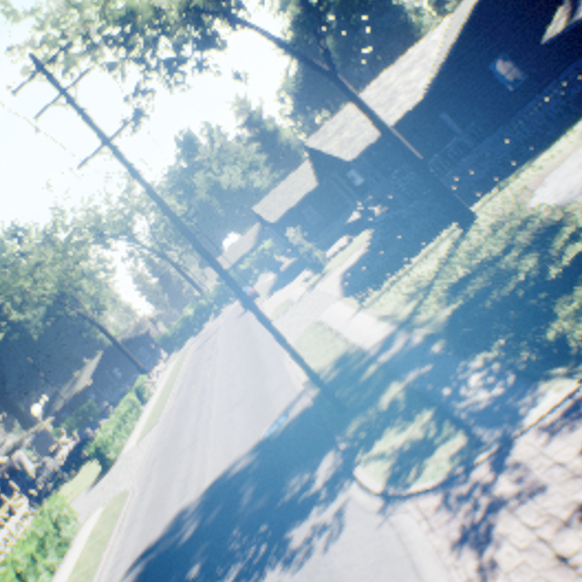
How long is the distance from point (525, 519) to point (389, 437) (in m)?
5.34

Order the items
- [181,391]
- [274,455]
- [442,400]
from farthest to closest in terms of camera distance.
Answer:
[181,391]
[274,455]
[442,400]

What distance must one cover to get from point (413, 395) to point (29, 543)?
1863 cm

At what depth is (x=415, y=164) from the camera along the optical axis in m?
26.3

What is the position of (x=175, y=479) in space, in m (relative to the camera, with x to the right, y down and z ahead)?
(-4.45, 6.88, 26.42)

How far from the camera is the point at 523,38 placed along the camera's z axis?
3324cm

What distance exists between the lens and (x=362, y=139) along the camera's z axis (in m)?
33.0

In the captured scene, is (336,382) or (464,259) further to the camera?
(464,259)

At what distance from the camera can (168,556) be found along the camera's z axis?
1899 centimetres

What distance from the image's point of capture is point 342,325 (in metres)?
27.3

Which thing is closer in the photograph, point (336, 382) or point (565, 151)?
point (336, 382)

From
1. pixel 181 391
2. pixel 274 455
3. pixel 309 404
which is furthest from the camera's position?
pixel 181 391

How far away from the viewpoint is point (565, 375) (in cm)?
1179

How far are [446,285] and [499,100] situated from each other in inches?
603

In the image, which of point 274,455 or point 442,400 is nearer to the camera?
point 442,400

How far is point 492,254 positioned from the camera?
2093 cm

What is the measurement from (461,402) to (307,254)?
32645 millimetres

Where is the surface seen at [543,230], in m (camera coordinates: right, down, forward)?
(6.40, -1.68, 19.35)

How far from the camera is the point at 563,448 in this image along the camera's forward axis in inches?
401

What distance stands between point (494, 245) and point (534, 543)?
13407mm

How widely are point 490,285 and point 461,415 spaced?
20.2 ft

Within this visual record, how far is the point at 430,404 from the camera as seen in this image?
14.6 metres

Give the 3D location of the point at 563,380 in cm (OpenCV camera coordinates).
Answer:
(407, 130, 1167)
